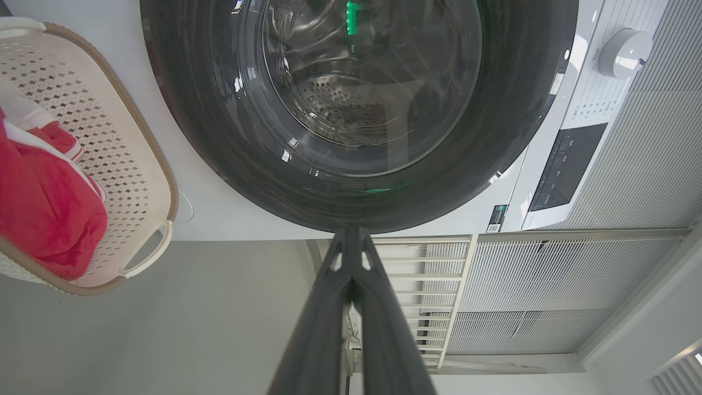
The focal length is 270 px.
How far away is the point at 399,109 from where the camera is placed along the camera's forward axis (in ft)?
1.315

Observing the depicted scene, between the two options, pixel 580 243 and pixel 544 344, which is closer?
pixel 580 243

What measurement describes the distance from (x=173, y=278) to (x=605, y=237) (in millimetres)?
2220

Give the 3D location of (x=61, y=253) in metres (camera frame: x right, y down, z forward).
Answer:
(-0.389, 0.054, 0.334)

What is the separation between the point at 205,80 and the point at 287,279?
4.050 ft

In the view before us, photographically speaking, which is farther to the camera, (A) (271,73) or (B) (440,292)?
(B) (440,292)

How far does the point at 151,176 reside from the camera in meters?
0.445

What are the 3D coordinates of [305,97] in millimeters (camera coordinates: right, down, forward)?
(-75, -182, 421)

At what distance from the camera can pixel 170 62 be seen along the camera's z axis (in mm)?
319

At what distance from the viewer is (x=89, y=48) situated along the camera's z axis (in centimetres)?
32.5

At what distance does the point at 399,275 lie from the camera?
1882 mm

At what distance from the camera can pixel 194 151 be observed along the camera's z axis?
0.440 meters

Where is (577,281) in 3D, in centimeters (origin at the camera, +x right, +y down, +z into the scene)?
(157.8, 48.7, 184.0)

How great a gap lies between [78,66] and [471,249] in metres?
1.680

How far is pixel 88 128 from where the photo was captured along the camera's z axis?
392 millimetres

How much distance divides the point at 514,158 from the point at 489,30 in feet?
0.551

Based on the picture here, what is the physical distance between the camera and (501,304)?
2.074 m

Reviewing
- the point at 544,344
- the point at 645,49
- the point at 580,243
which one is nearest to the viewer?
the point at 645,49

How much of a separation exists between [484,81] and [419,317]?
213.1 cm

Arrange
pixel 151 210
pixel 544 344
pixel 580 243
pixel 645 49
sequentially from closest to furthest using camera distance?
pixel 645 49, pixel 151 210, pixel 580 243, pixel 544 344

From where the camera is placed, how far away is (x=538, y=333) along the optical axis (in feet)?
7.403

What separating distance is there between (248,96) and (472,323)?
2.474 metres

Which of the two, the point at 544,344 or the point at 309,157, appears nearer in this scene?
the point at 309,157
